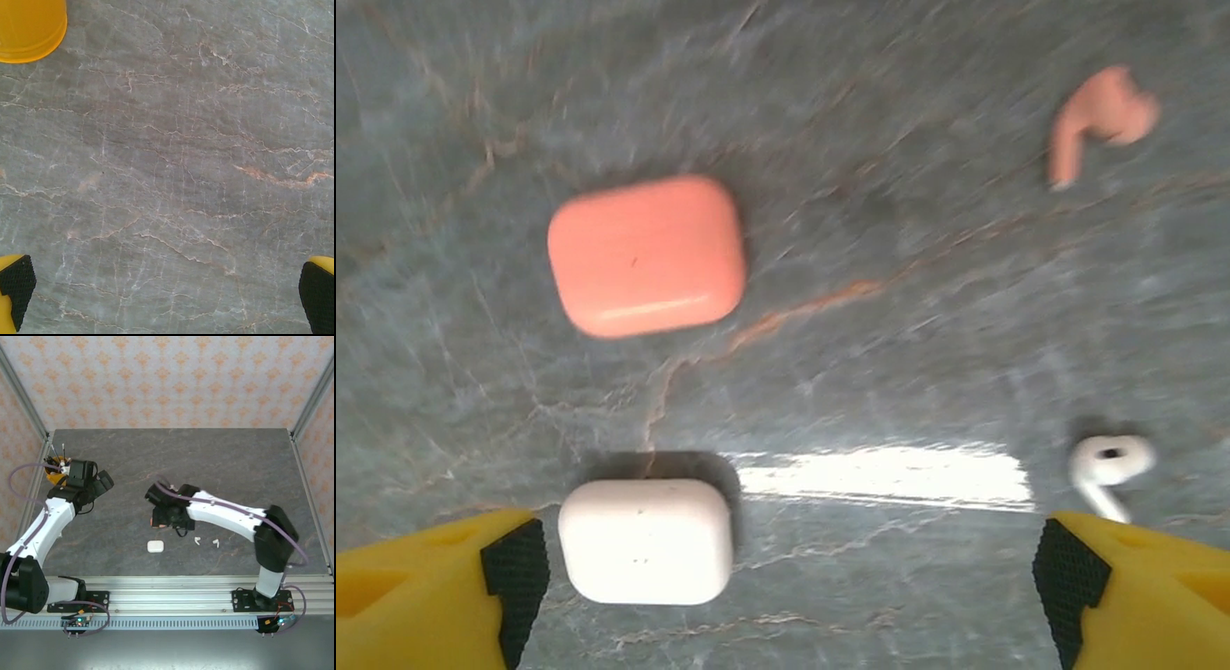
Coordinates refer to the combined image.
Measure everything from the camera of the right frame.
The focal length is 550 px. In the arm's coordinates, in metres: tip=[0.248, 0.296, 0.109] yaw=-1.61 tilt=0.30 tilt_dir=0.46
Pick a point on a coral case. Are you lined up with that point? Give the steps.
Coral case: pixel (647, 254)
Where the gripper would land: (831, 384)
Offset right in the image: about -0.054 m
Offset up in the image: about 0.044 m
Image right, in the arm's axes = (cos(yaw), sin(yaw)) = (cos(-1.61), sin(-1.61)) = (-0.039, -0.999)
Image up, in the arm's axes = (-sin(yaw), cos(yaw)) = (0.999, -0.039)
Move = offset right * image right + offset up * image up = -0.054 * (-0.039, -0.999) + 0.044 * (0.999, -0.039) = (0.046, 0.052) m
New position = tip + move = (0.248, 0.296) + (0.046, 0.052) = (0.294, 0.348) m
Distance to move = sqrt(0.046^2 + 0.052^2) = 0.069 m
Lined up (within 0.02 m)? 0.069 >= 0.02, so no
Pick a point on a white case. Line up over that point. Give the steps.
White case: pixel (647, 539)
Where the gripper would land: (831, 384)
Offset right in the image: about -0.059 m
Offset up in the image: about -0.049 m
Image right, in the arm's axes = (cos(yaw), sin(yaw)) = (cos(-1.61), sin(-1.61)) = (-0.039, -0.999)
Image up, in the arm's axes = (-sin(yaw), cos(yaw)) = (0.999, -0.039)
Move = offset right * image right + offset up * image up = -0.059 * (-0.039, -0.999) + (-0.049) * (0.999, -0.039) = (-0.047, 0.061) m
New position = tip + move = (0.248, 0.296) + (-0.047, 0.061) = (0.201, 0.357) m
Distance to move = sqrt((-0.047)^2 + 0.061^2) = 0.077 m
Already lined up (within 0.02 m)? 0.077 >= 0.02, so no
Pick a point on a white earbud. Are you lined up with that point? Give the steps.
White earbud: pixel (1107, 468)
Where the gripper would land: (831, 384)
Offset right in the image: about 0.086 m
Offset up in the image: about -0.022 m
Image right, in the arm's axes = (cos(yaw), sin(yaw)) = (cos(-1.61), sin(-1.61)) = (-0.039, -0.999)
Image up, in the arm's axes = (-sin(yaw), cos(yaw)) = (0.999, -0.039)
Move = offset right * image right + offset up * image up = 0.086 * (-0.039, -0.999) + (-0.022) * (0.999, -0.039) = (-0.025, -0.085) m
New position = tip + move = (0.248, 0.296) + (-0.025, -0.085) = (0.223, 0.211) m
Distance to move = sqrt((-0.025)^2 + (-0.085)^2) = 0.089 m
Lined up (within 0.02 m)? 0.089 >= 0.02, so no
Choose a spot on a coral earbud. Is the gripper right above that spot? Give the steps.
Coral earbud: pixel (1098, 125)
Where the gripper would land: (831, 384)
Offset right in the image: about 0.074 m
Offset up in the image: about 0.079 m
Image right, in the arm's axes = (cos(yaw), sin(yaw)) = (cos(-1.61), sin(-1.61)) = (-0.039, -0.999)
Image up, in the arm's axes = (-sin(yaw), cos(yaw)) = (0.999, -0.039)
Move = offset right * image right + offset up * image up = 0.074 * (-0.039, -0.999) + 0.079 * (0.999, -0.039) = (0.076, -0.077) m
New position = tip + move = (0.248, 0.296) + (0.076, -0.077) = (0.324, 0.219) m
Distance to move = sqrt(0.076^2 + (-0.077)^2) = 0.108 m
Lined up (within 0.02 m)? 0.108 >= 0.02, so no
